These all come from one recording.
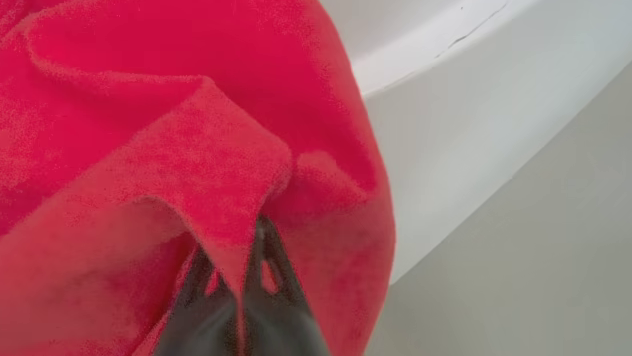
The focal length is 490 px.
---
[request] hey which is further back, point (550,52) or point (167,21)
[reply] Point (550,52).
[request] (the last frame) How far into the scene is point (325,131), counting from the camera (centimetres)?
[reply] 11.5 cm.
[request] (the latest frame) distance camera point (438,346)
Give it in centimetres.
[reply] 51.8 cm.
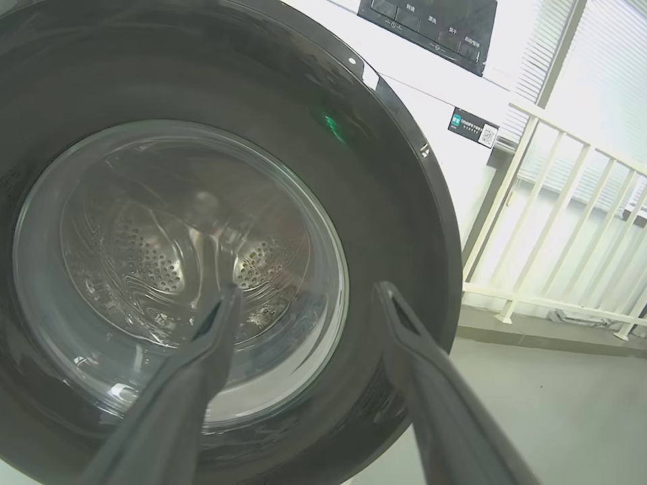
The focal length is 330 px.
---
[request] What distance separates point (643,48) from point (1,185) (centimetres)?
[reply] 237.1 cm.
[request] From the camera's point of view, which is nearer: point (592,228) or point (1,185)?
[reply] Point (1,185).
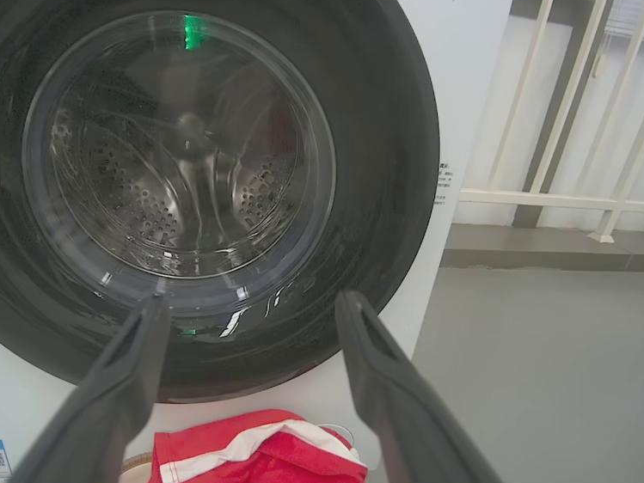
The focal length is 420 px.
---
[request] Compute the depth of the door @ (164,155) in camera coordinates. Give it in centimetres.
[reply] 42.9 cm.
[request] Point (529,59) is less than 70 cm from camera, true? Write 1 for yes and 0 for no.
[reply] 0
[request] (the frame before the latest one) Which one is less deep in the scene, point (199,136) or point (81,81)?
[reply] Point (81,81).
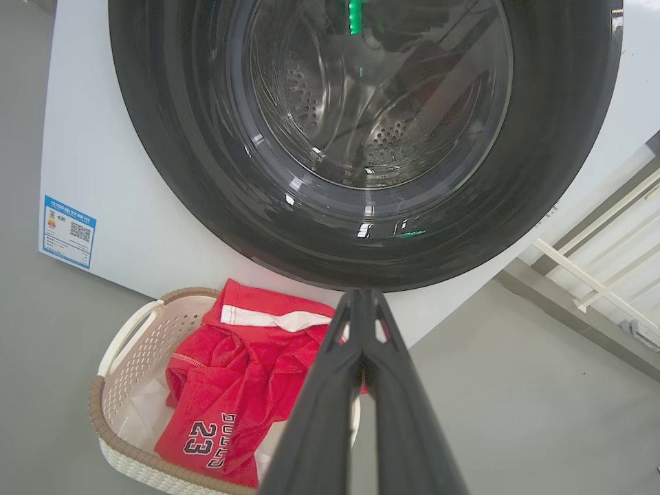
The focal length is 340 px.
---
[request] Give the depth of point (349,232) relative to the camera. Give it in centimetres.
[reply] 45.1 cm.
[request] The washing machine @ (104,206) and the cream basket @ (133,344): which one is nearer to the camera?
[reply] The cream basket.
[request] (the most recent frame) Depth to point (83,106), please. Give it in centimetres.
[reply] 40.9 cm.
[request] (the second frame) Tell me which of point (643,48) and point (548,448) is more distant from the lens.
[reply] Point (643,48).
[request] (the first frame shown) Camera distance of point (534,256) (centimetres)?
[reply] 64.1 cm.
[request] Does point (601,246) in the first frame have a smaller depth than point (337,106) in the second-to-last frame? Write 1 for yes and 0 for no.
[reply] 0
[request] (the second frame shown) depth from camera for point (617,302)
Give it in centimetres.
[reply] 202.4 cm.
